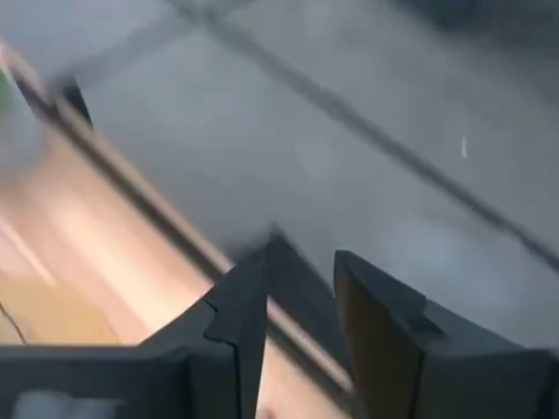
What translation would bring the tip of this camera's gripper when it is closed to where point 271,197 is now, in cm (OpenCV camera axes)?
(-4.2, -7.4, 160.8)

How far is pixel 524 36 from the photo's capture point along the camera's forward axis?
9.109ft

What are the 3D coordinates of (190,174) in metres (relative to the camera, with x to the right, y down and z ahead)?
(-0.410, -0.163, 1.700)

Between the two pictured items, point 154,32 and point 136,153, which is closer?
point 136,153

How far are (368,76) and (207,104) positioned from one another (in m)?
0.999

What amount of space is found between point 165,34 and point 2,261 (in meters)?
1.997

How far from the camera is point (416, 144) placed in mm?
2051

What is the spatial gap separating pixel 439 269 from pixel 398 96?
108.2 centimetres

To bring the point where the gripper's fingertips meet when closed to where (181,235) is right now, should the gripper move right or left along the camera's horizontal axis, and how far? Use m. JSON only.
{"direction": "left", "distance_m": 0.150}

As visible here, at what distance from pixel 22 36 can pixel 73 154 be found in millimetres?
1892

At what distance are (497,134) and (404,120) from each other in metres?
0.562

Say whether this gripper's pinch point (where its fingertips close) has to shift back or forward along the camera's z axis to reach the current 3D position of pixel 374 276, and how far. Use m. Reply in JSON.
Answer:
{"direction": "back", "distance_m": 0.024}

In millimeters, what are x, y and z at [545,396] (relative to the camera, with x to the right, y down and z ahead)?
(26, 18, 38)

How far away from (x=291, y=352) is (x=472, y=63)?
2650 millimetres

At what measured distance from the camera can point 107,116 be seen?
1.776 meters

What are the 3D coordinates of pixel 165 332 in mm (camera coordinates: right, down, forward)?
(-19, 20, 61)

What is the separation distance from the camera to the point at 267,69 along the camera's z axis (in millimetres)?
2143

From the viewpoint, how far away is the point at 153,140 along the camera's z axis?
5.757 ft

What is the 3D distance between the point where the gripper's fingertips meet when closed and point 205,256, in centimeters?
44.4

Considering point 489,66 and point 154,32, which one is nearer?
point 154,32

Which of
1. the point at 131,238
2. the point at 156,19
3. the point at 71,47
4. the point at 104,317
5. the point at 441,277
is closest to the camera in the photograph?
the point at 104,317

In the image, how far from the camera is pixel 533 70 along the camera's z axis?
8.514ft

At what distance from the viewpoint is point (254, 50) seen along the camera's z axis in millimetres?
2212

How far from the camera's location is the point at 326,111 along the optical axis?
206.4 centimetres

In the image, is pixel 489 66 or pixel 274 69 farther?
pixel 489 66

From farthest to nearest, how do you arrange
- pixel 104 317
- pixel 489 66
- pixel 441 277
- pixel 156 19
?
pixel 489 66
pixel 156 19
pixel 441 277
pixel 104 317

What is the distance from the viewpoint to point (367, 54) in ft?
7.816
